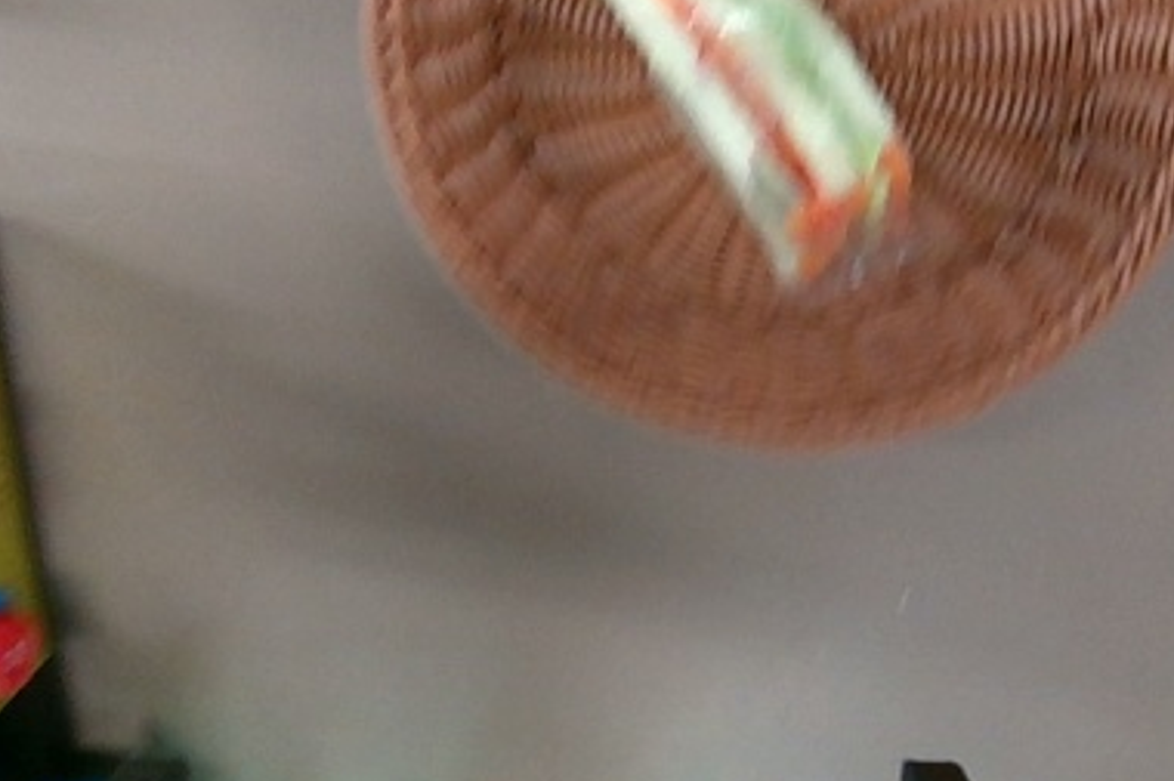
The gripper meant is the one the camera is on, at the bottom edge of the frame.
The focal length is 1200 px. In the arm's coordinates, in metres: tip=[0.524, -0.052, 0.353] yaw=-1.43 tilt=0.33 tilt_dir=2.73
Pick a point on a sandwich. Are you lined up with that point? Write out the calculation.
Sandwich: at (746, 78)
Spot straight below the gripper: (764, 149)
Error right in the image ≈ 0.001 m
Error up in the image ≈ 0.046 m
Image right, in the arm's axes = (cos(yaw), sin(yaw)) = (cos(-1.43), sin(-1.43)) = (0.140, -0.990)
Image up, in the arm's axes = (-sin(yaw), cos(yaw)) = (0.990, 0.140)
Move = error right × image right + error up × image up = 0.001 × (0.140, -0.990) + 0.046 × (0.990, 0.140) = (0.046, 0.005) m
Goal = tip + move = (0.524, -0.052) + (0.046, 0.005) = (0.570, -0.047) m
Distance to move = √(0.046² + 0.005²) = 0.046 m
Lined up (within 0.02 m)? 0.046 ≥ 0.02, so no
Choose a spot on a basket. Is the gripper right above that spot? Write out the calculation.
Basket: at (545, 254)
Spot straight below the gripper: (764, 149)
Error right in the image ≈ -0.083 m
Error up in the image ≈ -0.038 m
Image right, in the arm's axes = (cos(yaw), sin(yaw)) = (cos(-1.43), sin(-1.43)) = (0.140, -0.990)
Image up, in the arm's axes = (-sin(yaw), cos(yaw)) = (0.990, 0.140)
Move = error right × image right + error up × image up = -0.083 × (0.140, -0.990) + (-0.038) × (0.990, 0.140) = (-0.049, 0.077) m
Goal = tip + move = (0.524, -0.052) + (-0.049, 0.077) = (0.475, 0.025) m
Distance to move = √((-0.049)² + 0.077²) = 0.091 m
Lined up (within 0.02 m)? 0.091 ≥ 0.02, so no
